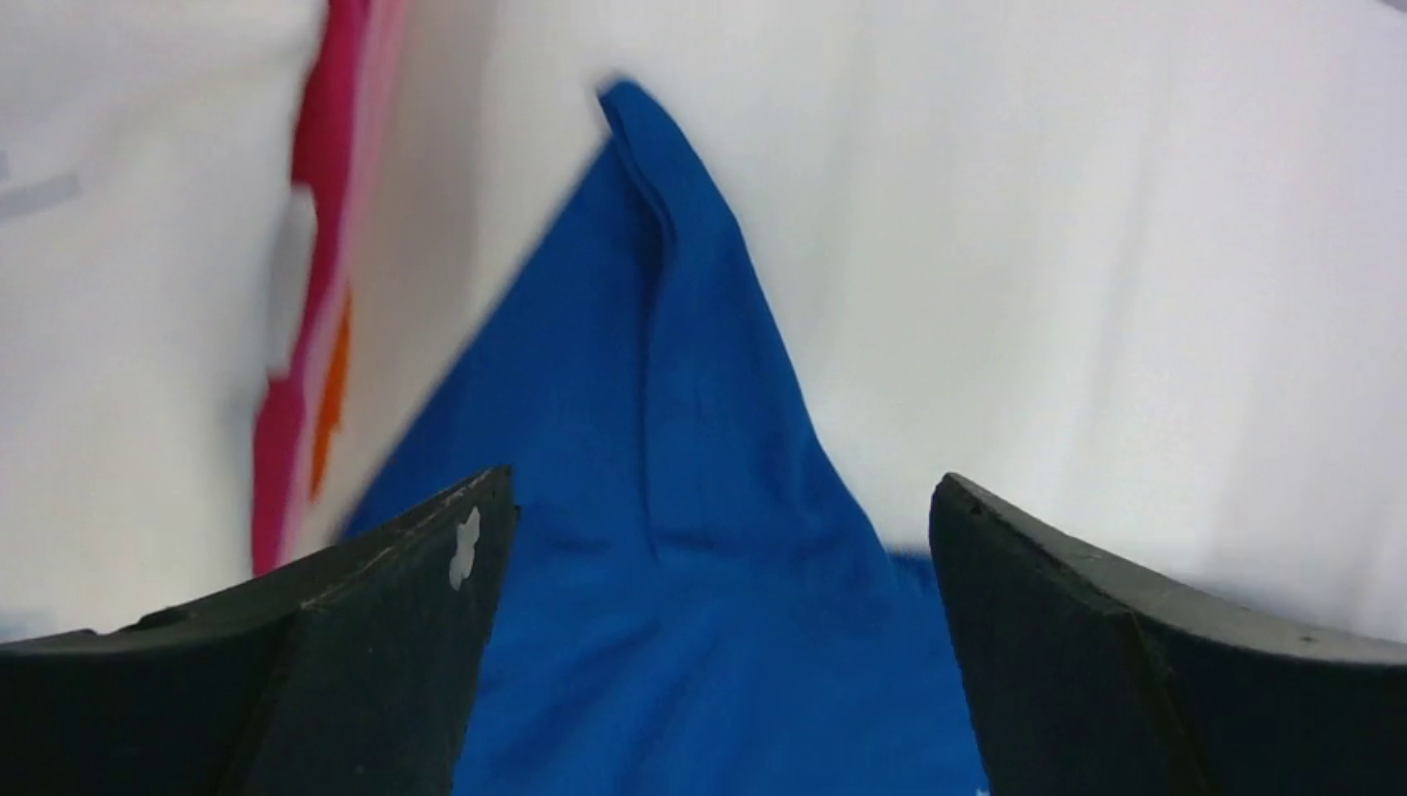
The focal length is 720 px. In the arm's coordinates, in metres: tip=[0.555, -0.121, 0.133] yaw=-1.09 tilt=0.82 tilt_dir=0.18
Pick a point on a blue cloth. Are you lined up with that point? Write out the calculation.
Blue cloth: at (720, 654)
Spot straight below the gripper: (622, 426)
Gap right in the image ≈ 0.037 m
Gap up in the image ≈ -0.089 m
Image right, in the arm's axes = (cos(yaw), sin(yaw)) = (cos(-1.09), sin(-1.09)) = (0.462, -0.887)
Image up, in the arm's axes = (-sin(yaw), cos(yaw)) = (0.887, 0.462)
Move = gap right × image right + gap up × image up = 0.037 × (0.462, -0.887) + (-0.089) × (0.887, 0.462) = (-0.062, -0.074) m
Target = tip + move = (0.555, -0.121) + (-0.062, -0.074) = (0.493, -0.195) m
Length of the move = √((-0.062)² + (-0.074)²) = 0.097 m
Lined up (within 0.02 m)? 0.097 ≥ 0.02, so no
